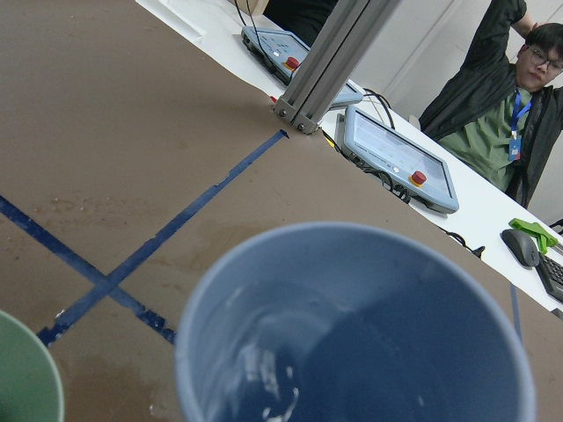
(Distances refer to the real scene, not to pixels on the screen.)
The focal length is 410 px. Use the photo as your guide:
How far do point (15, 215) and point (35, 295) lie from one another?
0.217ft

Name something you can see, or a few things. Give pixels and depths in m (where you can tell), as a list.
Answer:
- operator (500, 106): 1.573 m
- cup (353, 326)
- little water (272, 396)

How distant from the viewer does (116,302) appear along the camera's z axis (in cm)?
27.9

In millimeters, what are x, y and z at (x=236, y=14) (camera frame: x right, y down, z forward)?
(-125, -528, 1100)

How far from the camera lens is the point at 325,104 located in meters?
0.551

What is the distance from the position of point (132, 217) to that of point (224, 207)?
0.093m

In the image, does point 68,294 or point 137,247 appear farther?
point 137,247

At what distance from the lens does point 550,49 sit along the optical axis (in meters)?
1.468

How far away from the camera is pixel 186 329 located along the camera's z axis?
17.2 cm

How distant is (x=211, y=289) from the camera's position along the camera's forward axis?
0.188 m

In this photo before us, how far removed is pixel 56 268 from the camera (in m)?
0.274

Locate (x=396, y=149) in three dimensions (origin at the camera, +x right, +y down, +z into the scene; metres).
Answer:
(0.261, -0.140, 0.935)

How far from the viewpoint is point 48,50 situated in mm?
429

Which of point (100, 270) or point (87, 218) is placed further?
point (87, 218)

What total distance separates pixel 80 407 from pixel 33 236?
0.122 metres

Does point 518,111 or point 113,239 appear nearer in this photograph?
point 113,239

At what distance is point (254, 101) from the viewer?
1.913ft

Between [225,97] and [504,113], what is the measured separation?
1.399 m
